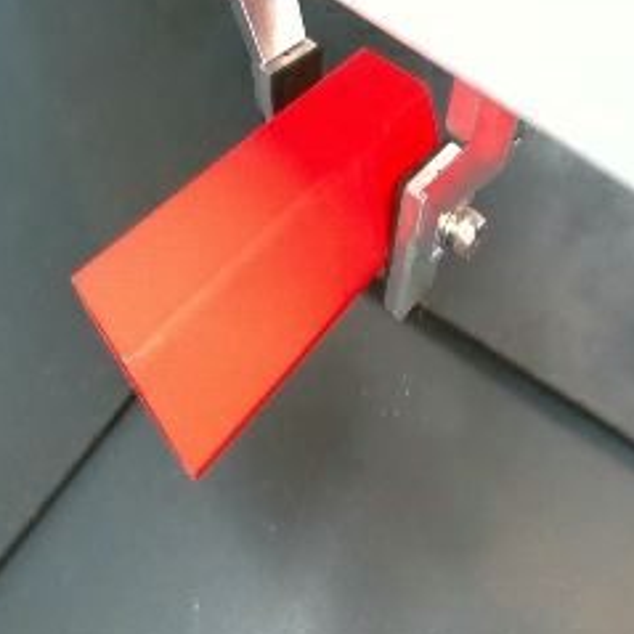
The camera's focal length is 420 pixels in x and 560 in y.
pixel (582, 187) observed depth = 8.6 inches
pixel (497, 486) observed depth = 8.6 inches
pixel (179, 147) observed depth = 10.0 inches
